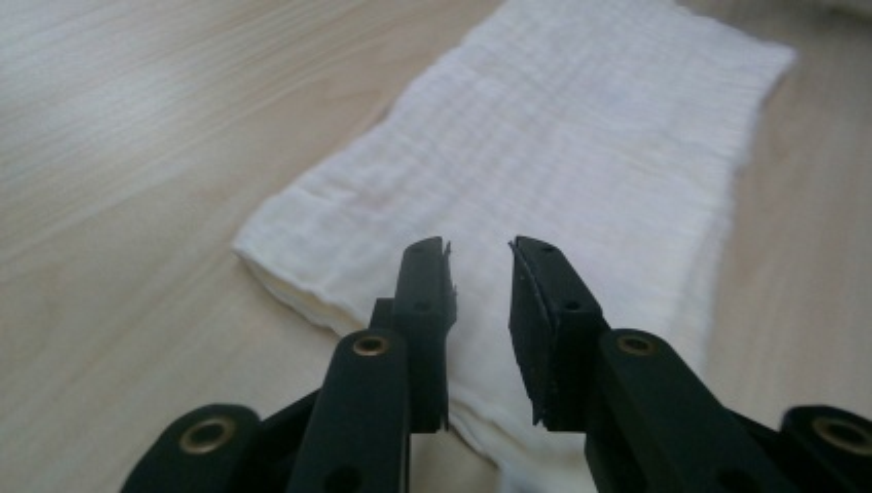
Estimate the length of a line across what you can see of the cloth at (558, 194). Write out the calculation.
Real size: about 16.0 cm
Edges: (419, 77), (711, 324)
Apparent size = sqrt((711 - 419)^2 + (324 - 77)^2) = 382 px
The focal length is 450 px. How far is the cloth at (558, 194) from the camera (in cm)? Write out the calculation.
Distance from the camera = focal length * real size / apparent size = 450 * 16.0 / 382 = 18.8 cm
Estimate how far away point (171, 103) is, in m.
0.181
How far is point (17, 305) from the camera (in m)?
0.128
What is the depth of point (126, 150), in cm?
16.4
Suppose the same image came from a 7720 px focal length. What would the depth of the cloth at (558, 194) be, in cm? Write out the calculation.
Distance from the camera = focal length * real size / apparent size = 7720 * 16.0 / 382 = 323.4 cm
